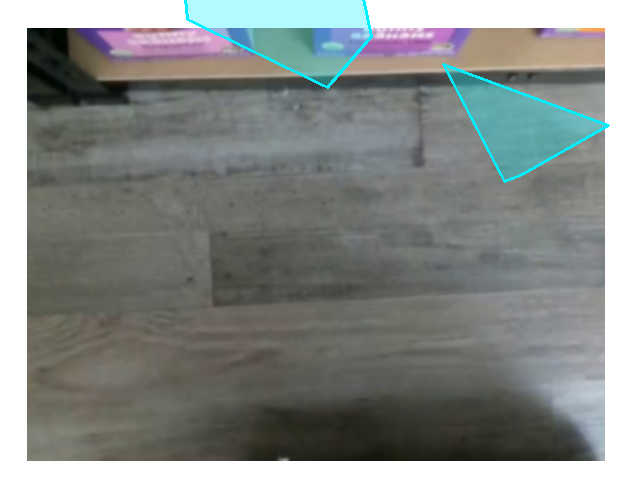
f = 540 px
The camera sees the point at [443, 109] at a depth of 603 millimetres.
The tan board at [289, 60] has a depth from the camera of 533 millimetres.
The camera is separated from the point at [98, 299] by 602 millimetres.
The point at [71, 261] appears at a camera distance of 602 millimetres.
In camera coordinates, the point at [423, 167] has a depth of 602 millimetres.
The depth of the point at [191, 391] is 602 millimetres.
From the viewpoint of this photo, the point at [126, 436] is 602 millimetres away.
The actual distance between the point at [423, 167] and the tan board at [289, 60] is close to 186 millimetres.
